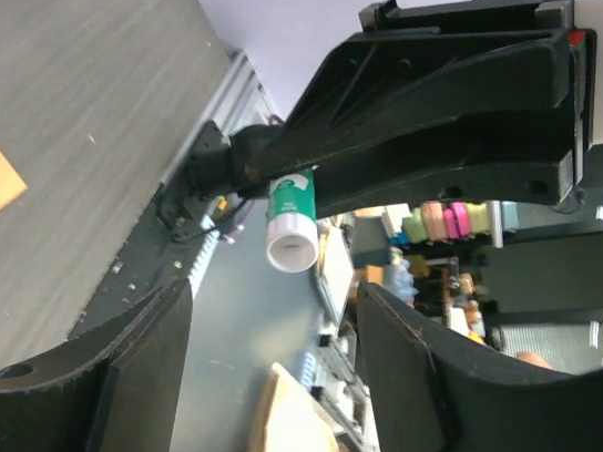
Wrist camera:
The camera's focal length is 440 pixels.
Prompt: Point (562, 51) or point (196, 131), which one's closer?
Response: Of point (196, 131) and point (562, 51), nearest the camera position is point (562, 51).

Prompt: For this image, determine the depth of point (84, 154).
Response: The camera depth at point (84, 154) is 17.0 inches.

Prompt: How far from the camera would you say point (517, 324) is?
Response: Relative to the camera, point (517, 324) sits at a depth of 164.3 inches.

